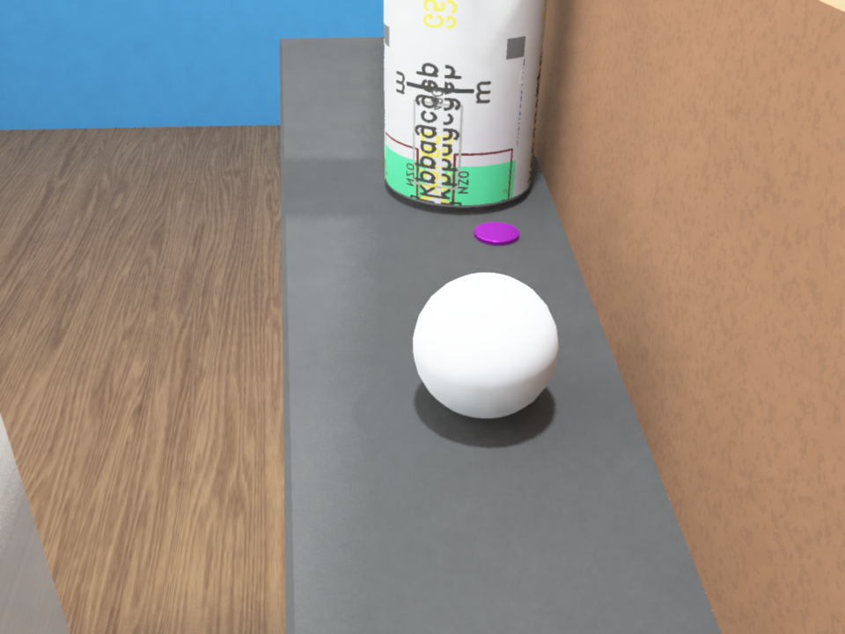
Give me the depth of the coin seen at (496, 233).
A. 36 inches
B. 8 inches
C. 22 inches
D. 13 inches
D
Give me the depth of the point at (691, 469).
A. 7 inches
B. 3 inches
C. 4 inches
D. 1 inch
A
Give me the depth of the ball seen at (485, 345).
A. 13 inches
B. 8 inches
B
Give me the depth of the point at (576, 619).
A. 10 inches
B. 7 inches
B
Give me the depth of the point at (392, 145).
A. 3 inches
B. 14 inches
C. 6 inches
B
